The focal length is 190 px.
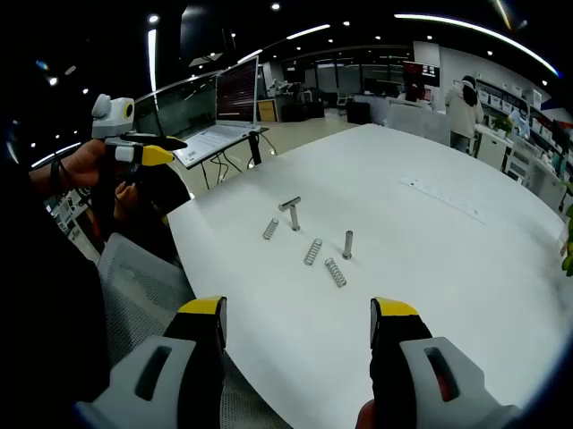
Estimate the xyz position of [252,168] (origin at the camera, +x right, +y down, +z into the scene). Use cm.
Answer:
(-15.1, -18.2, 65.9)

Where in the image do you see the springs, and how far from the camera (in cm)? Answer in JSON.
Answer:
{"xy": [313, 251], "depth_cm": 33.6}

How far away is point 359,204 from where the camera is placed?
16.64 inches

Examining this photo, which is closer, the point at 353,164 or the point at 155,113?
the point at 353,164

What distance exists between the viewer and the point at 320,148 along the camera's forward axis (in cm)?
72.9

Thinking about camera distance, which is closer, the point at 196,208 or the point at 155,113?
the point at 196,208

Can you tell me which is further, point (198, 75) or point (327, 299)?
point (198, 75)

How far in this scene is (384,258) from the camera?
29.8 cm

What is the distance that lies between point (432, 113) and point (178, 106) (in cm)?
607.8

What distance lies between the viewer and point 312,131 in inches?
143.25

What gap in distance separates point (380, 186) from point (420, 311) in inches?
13.66

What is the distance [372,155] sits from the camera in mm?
637

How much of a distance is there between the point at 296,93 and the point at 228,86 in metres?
4.954

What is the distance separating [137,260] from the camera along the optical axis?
0.235 metres

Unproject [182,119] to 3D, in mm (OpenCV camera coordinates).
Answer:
(-3340, -2981, 4392)

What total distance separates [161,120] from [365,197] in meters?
6.150

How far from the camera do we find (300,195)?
48.3 centimetres

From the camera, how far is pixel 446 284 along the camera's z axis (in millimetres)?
229
